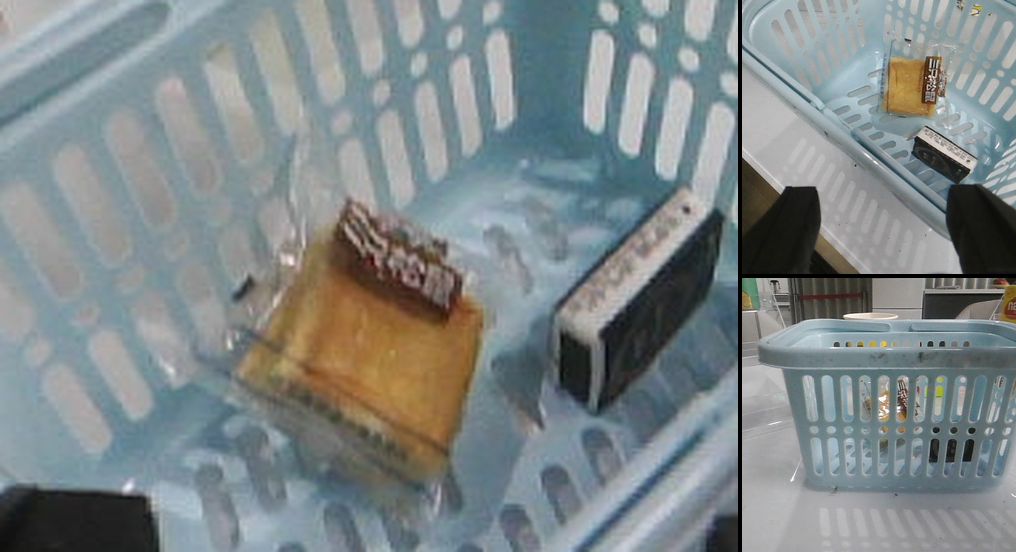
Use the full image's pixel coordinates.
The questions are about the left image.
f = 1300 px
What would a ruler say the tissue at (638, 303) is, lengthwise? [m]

About 0.086 m

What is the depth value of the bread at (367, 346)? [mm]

About 443 mm

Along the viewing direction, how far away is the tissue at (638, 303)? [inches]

About 17.7 in

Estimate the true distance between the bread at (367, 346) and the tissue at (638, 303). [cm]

About 9.5 cm

